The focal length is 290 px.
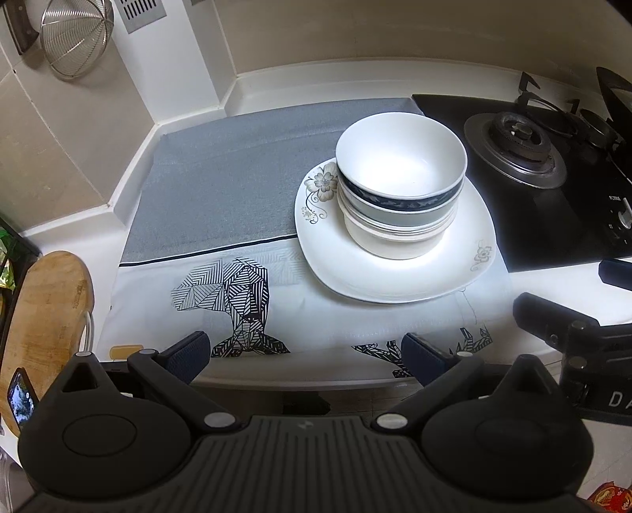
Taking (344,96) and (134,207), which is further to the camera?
(344,96)

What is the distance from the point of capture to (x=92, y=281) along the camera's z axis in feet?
1.231

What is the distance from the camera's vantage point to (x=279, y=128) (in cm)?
47.0

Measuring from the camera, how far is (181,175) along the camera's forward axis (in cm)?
45.0

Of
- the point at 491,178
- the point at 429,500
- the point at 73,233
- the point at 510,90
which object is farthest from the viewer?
the point at 510,90

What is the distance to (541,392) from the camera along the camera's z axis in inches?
2.41

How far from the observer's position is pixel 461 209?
0.297 metres

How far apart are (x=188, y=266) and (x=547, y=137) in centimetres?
61.0

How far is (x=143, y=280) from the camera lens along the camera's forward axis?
35.4 centimetres

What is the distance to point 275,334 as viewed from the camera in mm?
288

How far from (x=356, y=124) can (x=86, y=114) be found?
389mm

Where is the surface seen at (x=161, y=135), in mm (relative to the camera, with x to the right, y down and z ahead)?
(-295, -256, 495)

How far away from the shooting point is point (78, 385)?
68 millimetres

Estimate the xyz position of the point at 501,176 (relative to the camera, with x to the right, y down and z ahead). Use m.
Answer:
(0.286, -0.129, 0.357)

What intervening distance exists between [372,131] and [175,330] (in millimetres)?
303

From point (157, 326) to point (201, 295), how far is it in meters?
0.068

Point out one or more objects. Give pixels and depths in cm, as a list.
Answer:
- grey-and-white cloth (221, 197): 40.9 cm

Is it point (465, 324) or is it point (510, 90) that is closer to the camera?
point (465, 324)
